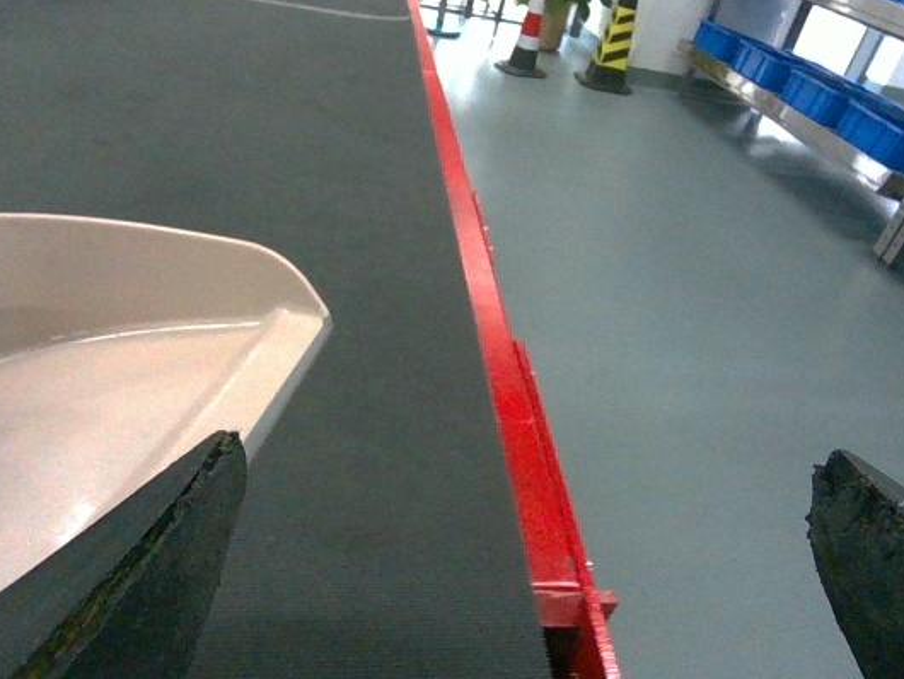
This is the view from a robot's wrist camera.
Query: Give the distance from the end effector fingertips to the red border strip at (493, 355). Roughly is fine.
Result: 44 centimetres.
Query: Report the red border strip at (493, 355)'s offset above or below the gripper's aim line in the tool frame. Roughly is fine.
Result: 25 centimetres down.
